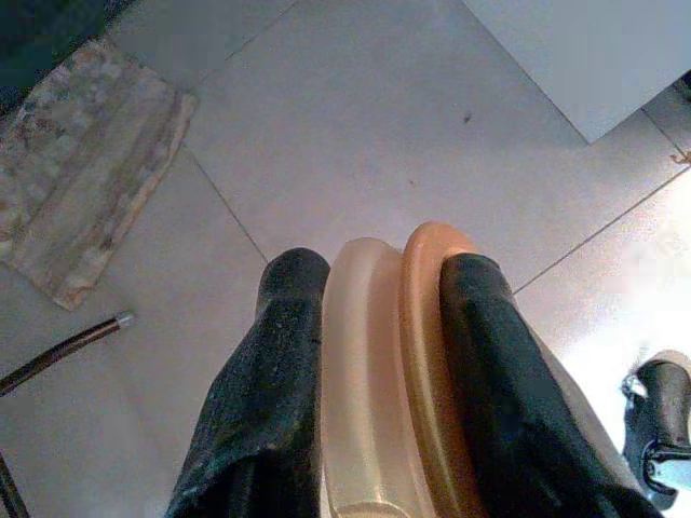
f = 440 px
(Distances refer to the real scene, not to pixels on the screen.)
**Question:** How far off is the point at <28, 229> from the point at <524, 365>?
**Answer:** roughly 35.5 in

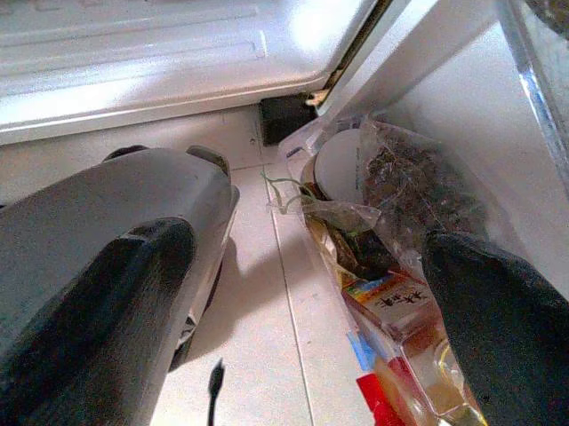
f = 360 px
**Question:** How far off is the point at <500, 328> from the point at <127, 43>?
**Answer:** roughly 17.4 in

